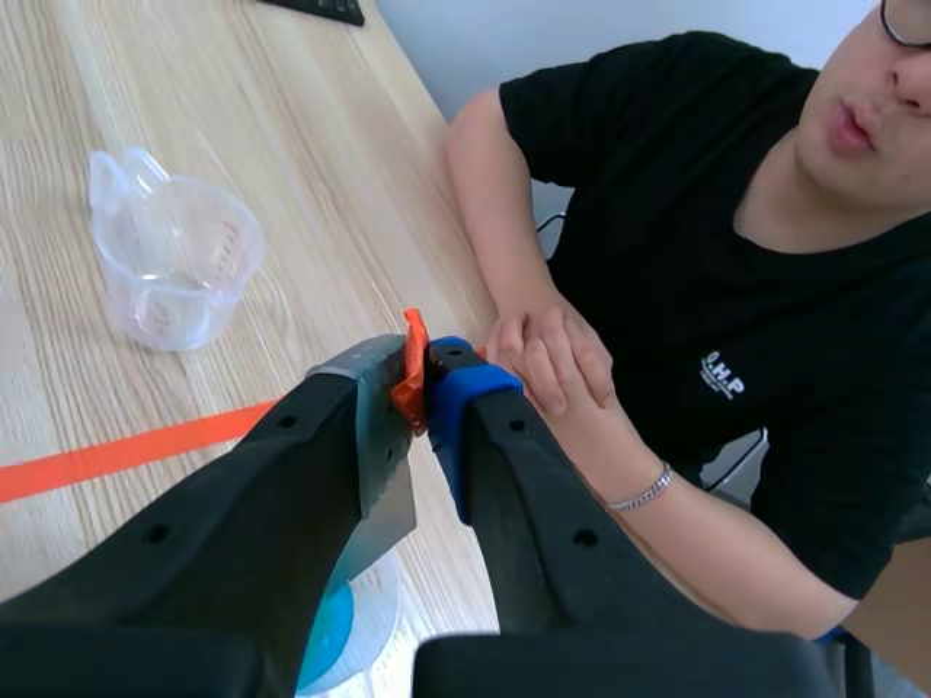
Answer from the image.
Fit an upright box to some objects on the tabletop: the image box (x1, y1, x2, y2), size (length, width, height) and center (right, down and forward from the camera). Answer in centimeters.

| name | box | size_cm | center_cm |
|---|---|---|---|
| clear plastic measuring cup | [89, 147, 265, 350] | [12.6, 9.0, 8.6] | [-20.6, -5.6, 37.0] |

